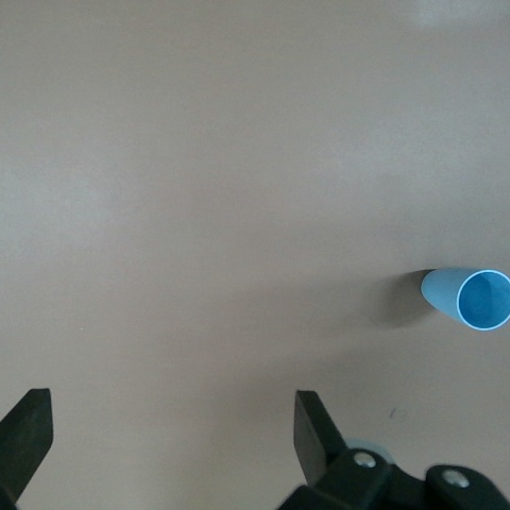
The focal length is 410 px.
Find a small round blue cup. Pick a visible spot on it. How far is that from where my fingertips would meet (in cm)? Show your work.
Where the fingertips would meet: at (172, 415), depth ~ 16.4 cm
Small round blue cup: at (475, 296), depth ~ 58.9 cm
Ahead = object depth - fingertip depth = 58.9 - 16.4 = 42.5 cm
Right of the fingertips ~ 40.9 cm
Down from the fingertips ~ -0.8 cm
Straight-line distance = sqrt(ahead**2 + right**2 + down**2) = sqrt(42.5**2 + 40.9**2 + (-0.8)**2) = 59.0 cm
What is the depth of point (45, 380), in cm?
62.3
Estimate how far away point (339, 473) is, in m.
0.103
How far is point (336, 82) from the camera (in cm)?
58.9
